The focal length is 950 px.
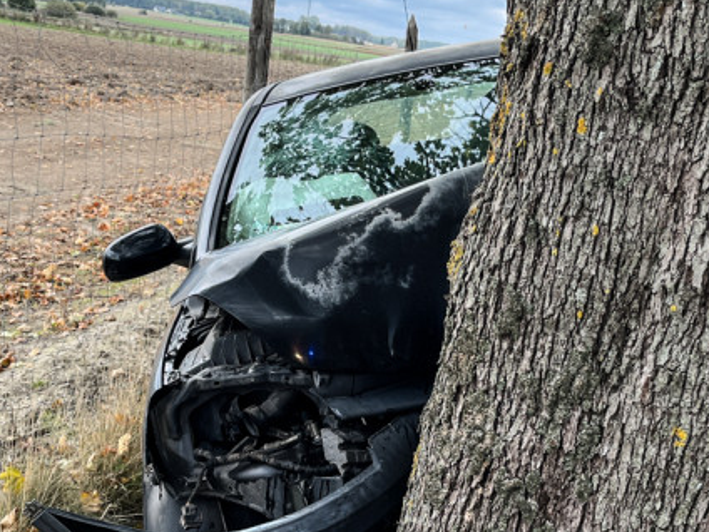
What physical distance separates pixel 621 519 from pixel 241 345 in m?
1.31

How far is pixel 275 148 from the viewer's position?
13.2 feet

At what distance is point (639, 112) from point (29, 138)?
535 inches

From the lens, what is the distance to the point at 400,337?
282 centimetres

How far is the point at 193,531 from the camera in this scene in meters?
2.73

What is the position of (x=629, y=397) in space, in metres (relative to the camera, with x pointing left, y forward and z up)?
(-0.62, 2.08, -0.30)

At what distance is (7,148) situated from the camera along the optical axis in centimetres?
1439

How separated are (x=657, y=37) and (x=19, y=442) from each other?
361 cm

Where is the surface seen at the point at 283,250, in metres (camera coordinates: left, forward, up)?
(0.21, 2.83, 0.04)

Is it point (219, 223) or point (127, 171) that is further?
point (127, 171)

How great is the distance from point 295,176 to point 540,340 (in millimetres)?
1861

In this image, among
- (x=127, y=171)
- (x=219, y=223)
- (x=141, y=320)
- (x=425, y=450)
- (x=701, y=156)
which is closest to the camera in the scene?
(x=701, y=156)

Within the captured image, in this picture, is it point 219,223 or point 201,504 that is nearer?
point 201,504

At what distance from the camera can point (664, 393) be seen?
2052 mm

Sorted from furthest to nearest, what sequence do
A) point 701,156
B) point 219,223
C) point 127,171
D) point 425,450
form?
point 127,171 → point 219,223 → point 425,450 → point 701,156

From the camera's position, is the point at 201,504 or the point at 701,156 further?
the point at 201,504

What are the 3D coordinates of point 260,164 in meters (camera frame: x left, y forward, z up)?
(0.39, 4.01, 0.41)

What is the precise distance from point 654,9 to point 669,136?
259 millimetres

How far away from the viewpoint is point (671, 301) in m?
2.02

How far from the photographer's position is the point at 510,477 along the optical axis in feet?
7.25

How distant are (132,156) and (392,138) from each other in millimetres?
11521

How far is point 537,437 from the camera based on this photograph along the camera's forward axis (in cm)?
217

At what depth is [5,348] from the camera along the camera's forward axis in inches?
243
